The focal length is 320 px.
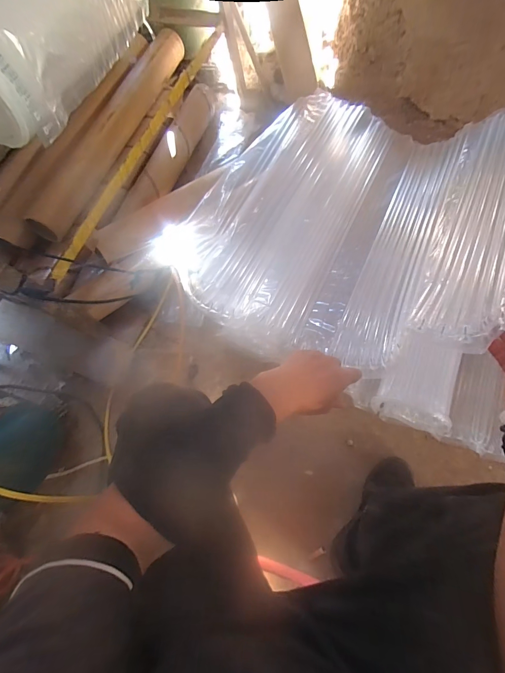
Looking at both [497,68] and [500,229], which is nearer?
[500,229]

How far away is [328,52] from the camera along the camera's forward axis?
1056 millimetres

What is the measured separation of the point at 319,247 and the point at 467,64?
887 millimetres

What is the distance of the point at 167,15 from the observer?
105.6 centimetres

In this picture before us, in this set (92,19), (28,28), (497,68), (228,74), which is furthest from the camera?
(228,74)

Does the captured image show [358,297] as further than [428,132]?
No

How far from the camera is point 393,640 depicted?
1.135 feet

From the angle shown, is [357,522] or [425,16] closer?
[357,522]

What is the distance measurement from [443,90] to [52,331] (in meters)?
1.436

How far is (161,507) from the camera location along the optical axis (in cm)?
37.7

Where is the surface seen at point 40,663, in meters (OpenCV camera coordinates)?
(-0.131, 0.203, 0.199)

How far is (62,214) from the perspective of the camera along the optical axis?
32.47 inches

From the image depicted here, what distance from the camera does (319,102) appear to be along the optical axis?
94.9 cm

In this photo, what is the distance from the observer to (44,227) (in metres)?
0.799

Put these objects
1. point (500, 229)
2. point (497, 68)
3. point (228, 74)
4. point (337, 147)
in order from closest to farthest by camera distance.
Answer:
point (500, 229)
point (337, 147)
point (497, 68)
point (228, 74)

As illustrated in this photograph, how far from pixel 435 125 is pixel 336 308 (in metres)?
0.924

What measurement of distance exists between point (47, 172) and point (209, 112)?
1.899 ft

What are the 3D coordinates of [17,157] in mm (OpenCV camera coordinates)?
(-624, -477, 853)

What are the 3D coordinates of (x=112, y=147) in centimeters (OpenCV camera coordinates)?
(-39.8, -53.9, 91.3)

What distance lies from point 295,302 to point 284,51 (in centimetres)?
89.2

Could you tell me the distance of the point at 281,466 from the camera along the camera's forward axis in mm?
809

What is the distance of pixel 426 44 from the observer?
100.6 centimetres

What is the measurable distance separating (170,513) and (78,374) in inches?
26.10
